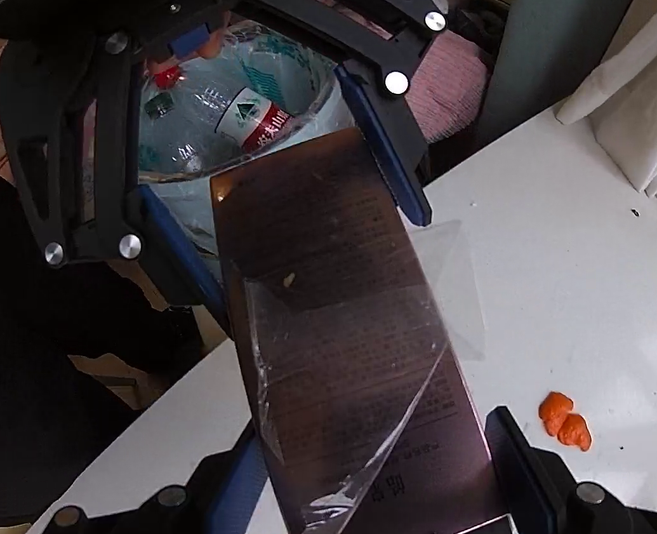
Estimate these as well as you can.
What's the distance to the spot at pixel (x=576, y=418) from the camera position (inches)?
approximately 10.3in

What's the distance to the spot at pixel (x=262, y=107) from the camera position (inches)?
approximately 15.5in

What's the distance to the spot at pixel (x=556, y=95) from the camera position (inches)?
approximately 19.4in

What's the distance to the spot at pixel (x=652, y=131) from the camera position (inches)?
approximately 11.8in

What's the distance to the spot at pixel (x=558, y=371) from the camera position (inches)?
approximately 11.3in

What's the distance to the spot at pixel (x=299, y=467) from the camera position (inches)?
approximately 3.5in

